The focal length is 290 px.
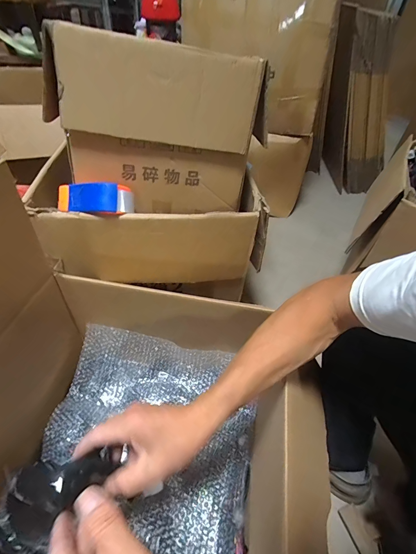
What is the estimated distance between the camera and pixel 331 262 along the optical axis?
1.324 m

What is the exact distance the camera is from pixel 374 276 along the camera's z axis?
327 mm

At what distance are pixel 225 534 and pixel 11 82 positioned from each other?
6.695 feet

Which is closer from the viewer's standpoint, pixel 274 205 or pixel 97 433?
pixel 97 433

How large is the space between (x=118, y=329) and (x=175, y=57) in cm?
56.6

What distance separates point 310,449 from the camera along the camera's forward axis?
43.4cm

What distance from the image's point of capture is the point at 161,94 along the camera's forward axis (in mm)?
622

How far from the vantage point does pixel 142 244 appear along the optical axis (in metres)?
0.672

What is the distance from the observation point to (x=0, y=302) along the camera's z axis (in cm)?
50.3

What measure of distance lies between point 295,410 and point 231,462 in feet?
0.709

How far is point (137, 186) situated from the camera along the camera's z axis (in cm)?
67.8

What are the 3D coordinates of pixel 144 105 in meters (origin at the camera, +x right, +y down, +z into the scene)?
(-0.139, -0.375, 0.634)

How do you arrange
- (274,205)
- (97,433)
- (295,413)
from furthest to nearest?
(274,205) → (295,413) → (97,433)

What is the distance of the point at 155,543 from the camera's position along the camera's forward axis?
45.1cm

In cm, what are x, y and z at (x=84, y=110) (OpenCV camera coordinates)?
(-25.0, -33.8, 58.7)

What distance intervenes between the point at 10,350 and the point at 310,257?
48.14 inches

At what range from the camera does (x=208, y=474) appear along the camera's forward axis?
521 mm

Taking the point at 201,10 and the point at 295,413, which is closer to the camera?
the point at 295,413

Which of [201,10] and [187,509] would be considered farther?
[201,10]

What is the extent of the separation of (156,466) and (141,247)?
1.537 ft

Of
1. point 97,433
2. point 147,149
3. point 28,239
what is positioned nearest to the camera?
point 97,433

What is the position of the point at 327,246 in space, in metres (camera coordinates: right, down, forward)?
(0.549, -0.140, 1.328)

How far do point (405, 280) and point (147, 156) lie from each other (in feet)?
1.814
